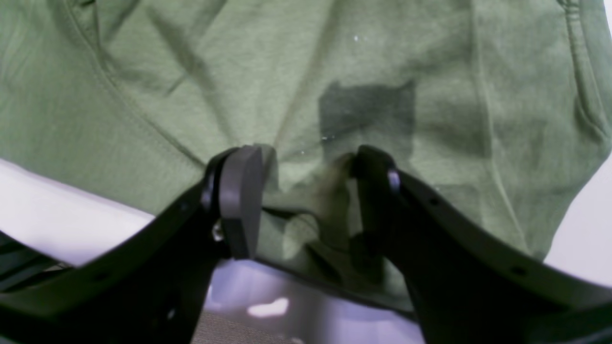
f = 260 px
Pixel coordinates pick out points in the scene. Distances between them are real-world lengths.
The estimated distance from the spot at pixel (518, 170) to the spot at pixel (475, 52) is fifty-five millimetres.
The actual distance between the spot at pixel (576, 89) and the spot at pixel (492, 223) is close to seventy-two millimetres.
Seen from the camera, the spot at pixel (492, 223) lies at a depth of one hundred eleven millimetres.
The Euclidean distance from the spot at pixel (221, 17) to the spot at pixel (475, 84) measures one hundred fifteen millimetres.
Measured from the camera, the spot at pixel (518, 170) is one hundred sixteen millimetres away.
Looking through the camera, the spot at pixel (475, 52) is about one hundred twelve millimetres away.
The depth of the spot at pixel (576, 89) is one hundred fifteen millimetres.
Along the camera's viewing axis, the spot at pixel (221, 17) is one hundred seventeen millimetres out.
